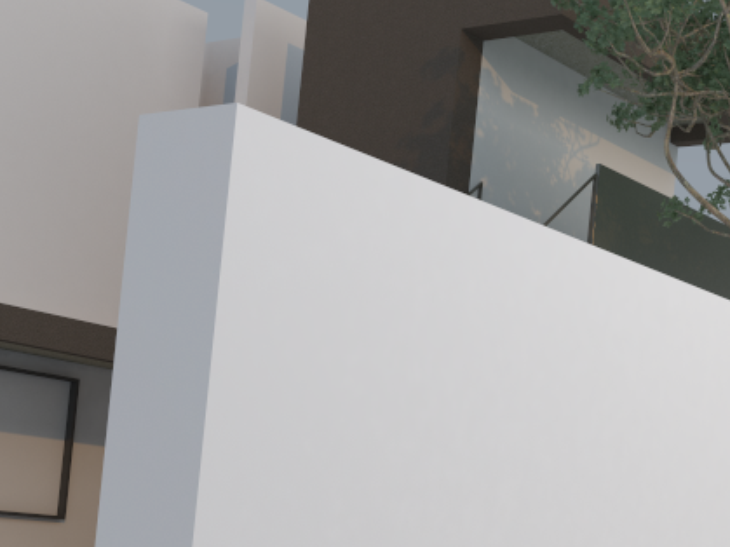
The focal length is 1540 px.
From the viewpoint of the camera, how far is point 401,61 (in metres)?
13.3

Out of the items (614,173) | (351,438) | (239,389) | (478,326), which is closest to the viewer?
(239,389)

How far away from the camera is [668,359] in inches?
294

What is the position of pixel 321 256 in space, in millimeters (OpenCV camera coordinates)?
(-152, -54, 5603)

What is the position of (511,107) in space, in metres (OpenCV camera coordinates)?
(1.26, -1.41, 13.48)

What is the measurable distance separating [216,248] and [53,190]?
9.29 m

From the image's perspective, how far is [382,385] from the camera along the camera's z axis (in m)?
5.83

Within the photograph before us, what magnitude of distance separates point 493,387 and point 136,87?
930 centimetres

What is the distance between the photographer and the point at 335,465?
562cm

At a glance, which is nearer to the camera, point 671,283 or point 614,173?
point 671,283

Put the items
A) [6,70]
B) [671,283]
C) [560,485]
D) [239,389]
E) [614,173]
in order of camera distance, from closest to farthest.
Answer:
[239,389] < [560,485] < [671,283] < [614,173] < [6,70]

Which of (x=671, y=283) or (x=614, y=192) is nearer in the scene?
(x=671, y=283)

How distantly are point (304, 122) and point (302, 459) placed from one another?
869cm

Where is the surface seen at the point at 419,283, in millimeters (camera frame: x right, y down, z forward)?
(211, 39, 6016)

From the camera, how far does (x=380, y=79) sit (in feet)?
44.1

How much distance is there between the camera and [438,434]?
608 cm

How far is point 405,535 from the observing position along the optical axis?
5908 millimetres

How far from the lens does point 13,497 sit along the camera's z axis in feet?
45.0

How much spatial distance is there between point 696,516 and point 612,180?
5261mm

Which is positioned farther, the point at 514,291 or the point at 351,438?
the point at 514,291

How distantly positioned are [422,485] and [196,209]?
1.45 m

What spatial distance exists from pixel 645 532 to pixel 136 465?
116 inches

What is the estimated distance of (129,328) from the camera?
18.0ft
